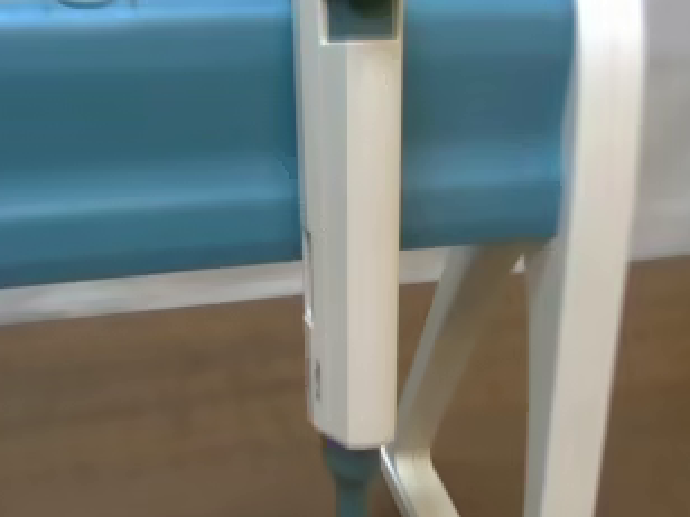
The white pipette at pixel column 346, row 227 has a depth from the camera of 19.3 cm.
Seen from the camera, the spot at column 198, row 224 lies at a depth of 20.2 cm.
The distance from the camera to the spot at column 543, row 392 is 24.3 cm.
The spot at column 305, row 88 sits 18.9 cm from the camera.
Between the spot at column 668, row 5 and the spot at column 558, row 32, the one that comes first in depth is the spot at column 558, row 32.
The segment joining the white pipette at pixel column 346, row 227 and the spot at column 558, row 32 has a length of 8.0 cm.
Between the spot at column 668, row 5 and the spot at column 305, row 88, the distance is 47.4 cm.
